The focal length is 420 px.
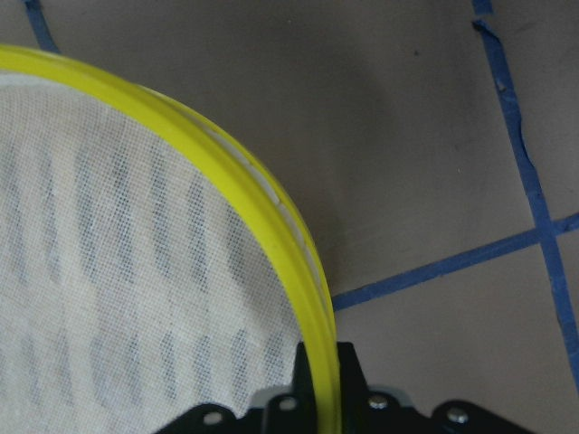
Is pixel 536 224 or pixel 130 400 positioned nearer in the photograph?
pixel 130 400

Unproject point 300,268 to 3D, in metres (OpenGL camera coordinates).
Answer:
(0.003, -0.015, -0.118)

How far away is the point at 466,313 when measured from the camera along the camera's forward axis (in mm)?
266

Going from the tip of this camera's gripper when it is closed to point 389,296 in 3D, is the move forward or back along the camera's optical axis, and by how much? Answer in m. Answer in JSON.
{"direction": "forward", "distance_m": 0.104}

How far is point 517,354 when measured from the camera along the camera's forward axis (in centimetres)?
27.0

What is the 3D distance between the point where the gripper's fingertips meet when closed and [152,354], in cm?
6.6

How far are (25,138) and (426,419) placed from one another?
0.517ft

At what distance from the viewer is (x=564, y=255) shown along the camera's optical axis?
0.853ft

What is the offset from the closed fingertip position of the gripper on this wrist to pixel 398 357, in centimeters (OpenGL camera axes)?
(5.7, -3.3, -11.1)

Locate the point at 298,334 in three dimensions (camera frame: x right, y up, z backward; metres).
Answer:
(0.003, -0.043, -0.152)

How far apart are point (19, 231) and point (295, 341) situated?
11.2cm

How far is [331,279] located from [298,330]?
0.114 meters

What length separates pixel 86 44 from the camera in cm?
24.2

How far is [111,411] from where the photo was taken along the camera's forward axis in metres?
0.168

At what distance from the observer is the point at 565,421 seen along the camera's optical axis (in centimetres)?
27.8

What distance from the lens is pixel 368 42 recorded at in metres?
0.241

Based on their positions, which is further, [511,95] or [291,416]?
[511,95]

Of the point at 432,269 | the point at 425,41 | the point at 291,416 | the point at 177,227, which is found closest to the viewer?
the point at 291,416

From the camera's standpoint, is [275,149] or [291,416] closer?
[291,416]

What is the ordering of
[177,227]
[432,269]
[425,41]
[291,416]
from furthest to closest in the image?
[432,269] → [425,41] → [177,227] → [291,416]

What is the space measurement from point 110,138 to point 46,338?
86 millimetres

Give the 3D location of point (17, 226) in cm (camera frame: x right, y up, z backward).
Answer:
(-10.4, -0.4, -15.9)

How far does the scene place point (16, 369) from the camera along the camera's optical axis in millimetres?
169

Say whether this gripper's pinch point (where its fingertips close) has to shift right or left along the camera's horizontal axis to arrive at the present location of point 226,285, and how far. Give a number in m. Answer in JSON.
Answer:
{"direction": "left", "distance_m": 0.036}

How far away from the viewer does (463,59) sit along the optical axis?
242 mm

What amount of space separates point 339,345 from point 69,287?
105 mm

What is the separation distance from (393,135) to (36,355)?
210mm
